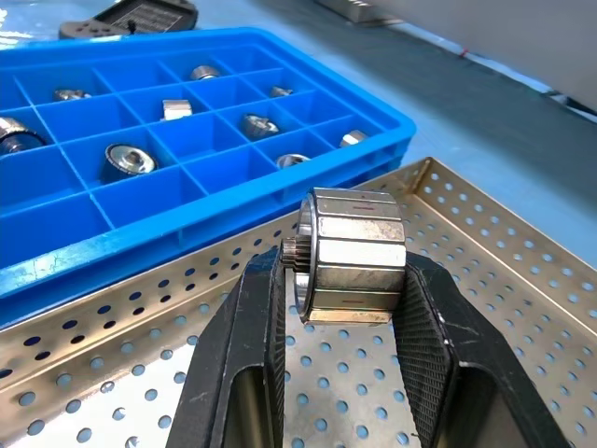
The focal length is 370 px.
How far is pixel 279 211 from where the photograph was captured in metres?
0.230

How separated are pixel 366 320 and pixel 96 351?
150mm

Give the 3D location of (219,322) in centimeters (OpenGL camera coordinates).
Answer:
(-1.4, -1.9, -7.1)

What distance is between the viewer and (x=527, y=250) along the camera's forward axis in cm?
26.6

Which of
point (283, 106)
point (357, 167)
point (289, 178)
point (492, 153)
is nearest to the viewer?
point (289, 178)

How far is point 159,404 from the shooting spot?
170mm

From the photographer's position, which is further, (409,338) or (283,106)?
(283,106)

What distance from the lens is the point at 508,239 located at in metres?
0.273

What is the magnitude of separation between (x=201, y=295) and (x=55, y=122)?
166mm

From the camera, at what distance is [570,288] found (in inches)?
9.92

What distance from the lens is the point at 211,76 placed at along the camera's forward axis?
338 mm

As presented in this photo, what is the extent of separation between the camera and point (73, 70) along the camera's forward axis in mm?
285

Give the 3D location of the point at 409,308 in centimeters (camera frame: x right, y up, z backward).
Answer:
(2.5, -1.8, -8.1)

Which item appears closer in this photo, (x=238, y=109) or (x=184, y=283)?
(x=184, y=283)

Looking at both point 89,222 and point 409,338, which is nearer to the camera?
point 409,338

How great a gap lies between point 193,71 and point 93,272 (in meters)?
0.241

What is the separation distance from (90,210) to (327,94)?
225 mm

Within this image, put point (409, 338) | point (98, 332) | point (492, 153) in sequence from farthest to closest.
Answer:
point (492, 153) → point (98, 332) → point (409, 338)

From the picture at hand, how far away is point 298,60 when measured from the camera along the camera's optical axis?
0.359 m

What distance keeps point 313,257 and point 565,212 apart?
362 millimetres

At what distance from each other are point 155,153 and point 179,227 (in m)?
0.104

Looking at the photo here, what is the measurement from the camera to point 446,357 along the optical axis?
62 millimetres

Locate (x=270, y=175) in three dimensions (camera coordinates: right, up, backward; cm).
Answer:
(-1.4, 2.9, -21.6)
